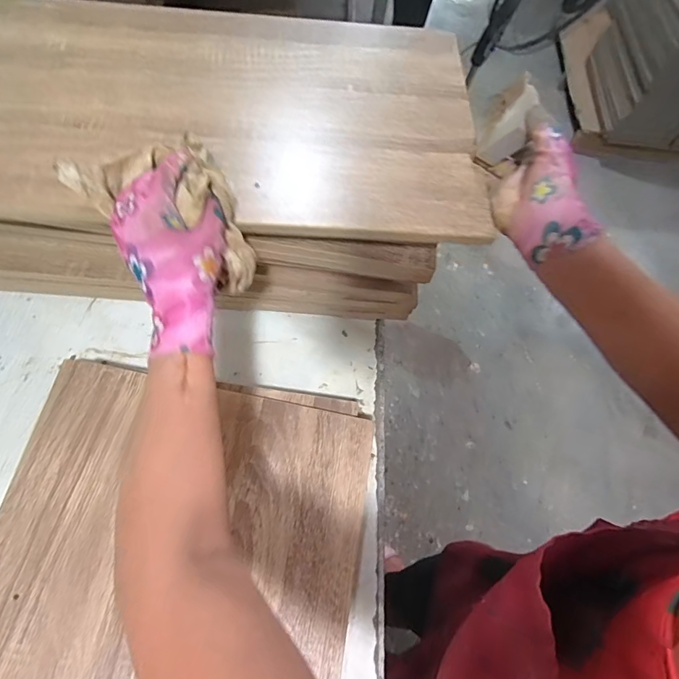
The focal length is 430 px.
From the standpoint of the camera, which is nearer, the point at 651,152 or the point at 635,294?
the point at 635,294

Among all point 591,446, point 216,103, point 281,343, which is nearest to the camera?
point 216,103

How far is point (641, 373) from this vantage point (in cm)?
40.9

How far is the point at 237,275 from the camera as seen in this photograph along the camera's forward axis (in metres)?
0.389

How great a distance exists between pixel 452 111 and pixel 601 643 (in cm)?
50.8

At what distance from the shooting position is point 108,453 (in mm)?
434

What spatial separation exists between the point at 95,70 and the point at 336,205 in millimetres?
336

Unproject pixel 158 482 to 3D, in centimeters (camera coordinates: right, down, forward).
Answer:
(-11.3, 8.9, 25.7)

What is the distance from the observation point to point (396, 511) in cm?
131.9

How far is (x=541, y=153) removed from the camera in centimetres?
39.4

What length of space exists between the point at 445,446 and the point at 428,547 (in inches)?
12.59

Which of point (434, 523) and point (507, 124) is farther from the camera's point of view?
point (434, 523)

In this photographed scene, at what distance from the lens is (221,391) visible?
0.479m

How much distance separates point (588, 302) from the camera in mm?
404

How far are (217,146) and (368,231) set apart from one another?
0.614 ft

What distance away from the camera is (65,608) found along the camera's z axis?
364mm

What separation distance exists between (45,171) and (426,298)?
138.6cm

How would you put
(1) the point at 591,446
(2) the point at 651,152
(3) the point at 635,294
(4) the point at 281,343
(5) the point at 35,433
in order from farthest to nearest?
(2) the point at 651,152 → (1) the point at 591,446 → (4) the point at 281,343 → (5) the point at 35,433 → (3) the point at 635,294

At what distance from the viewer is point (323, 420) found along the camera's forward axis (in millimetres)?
478

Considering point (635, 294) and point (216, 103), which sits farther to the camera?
point (216, 103)

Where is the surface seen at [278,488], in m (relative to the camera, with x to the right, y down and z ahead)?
(-0.064, 0.154, 0.436)

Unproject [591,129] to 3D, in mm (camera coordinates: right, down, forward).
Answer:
(1142, -954, 2116)

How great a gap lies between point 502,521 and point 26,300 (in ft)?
4.464
